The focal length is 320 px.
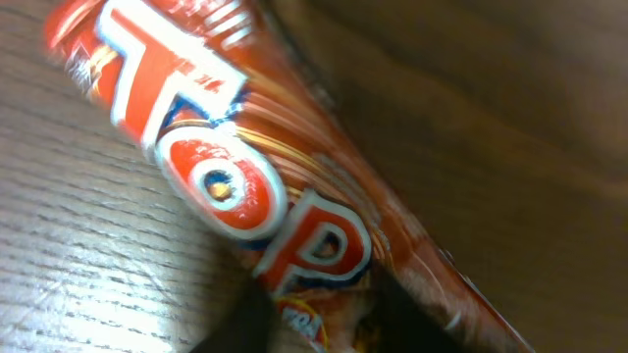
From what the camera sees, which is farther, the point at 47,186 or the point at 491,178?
the point at 491,178

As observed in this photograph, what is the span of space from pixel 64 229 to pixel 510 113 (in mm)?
143

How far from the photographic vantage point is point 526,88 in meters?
0.113

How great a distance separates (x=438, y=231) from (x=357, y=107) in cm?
5.0

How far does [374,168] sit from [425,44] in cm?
4.4

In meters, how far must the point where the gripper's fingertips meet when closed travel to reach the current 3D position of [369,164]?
0.043

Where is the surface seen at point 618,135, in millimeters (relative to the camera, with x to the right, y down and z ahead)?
(122, -16, 125)

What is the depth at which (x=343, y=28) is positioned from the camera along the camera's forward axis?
0.096 m

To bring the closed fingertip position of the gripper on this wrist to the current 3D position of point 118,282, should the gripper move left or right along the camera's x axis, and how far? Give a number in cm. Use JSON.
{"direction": "left", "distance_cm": 5.2}

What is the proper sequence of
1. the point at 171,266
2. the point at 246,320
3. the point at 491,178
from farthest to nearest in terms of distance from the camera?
the point at 491,178
the point at 171,266
the point at 246,320

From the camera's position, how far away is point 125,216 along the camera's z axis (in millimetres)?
85

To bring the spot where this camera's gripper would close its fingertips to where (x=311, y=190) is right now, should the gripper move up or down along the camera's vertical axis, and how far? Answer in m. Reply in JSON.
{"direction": "up", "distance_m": 0.031}

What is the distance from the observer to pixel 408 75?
0.333 ft

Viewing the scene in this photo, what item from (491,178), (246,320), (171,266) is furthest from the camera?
(491,178)

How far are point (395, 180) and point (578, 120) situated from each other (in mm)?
79

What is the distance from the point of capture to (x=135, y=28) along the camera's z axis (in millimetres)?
67

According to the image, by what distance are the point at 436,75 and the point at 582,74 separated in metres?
0.064

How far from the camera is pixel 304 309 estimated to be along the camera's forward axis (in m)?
0.082

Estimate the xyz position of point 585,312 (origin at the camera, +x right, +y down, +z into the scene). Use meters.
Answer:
(0.109, 0.055, 0.126)

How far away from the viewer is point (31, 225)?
0.080 m

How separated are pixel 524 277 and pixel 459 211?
0.130ft

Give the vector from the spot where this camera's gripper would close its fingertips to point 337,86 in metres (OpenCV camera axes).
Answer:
(0.008, -0.062, 0.001)

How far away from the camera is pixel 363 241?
0.081 m

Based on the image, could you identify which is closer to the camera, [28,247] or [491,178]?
[28,247]

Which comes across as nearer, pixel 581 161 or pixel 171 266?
pixel 171 266

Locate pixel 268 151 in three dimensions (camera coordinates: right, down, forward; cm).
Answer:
(-1.0, -0.5, 7.3)

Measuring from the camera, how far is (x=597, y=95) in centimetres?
12.1
